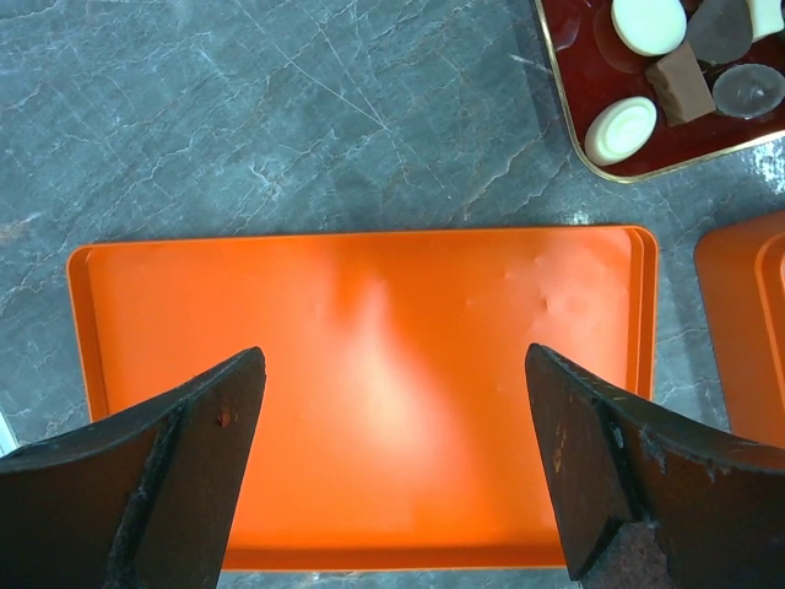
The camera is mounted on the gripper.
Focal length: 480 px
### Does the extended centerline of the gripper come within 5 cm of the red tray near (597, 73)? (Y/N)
N.

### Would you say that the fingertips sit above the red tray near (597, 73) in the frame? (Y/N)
N.

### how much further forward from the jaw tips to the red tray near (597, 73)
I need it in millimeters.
166 mm.

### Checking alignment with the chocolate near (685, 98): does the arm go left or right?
Right.

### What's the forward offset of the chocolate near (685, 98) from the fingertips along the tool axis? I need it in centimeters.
14.2 cm.

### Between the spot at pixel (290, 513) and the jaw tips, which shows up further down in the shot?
The spot at pixel (290, 513).

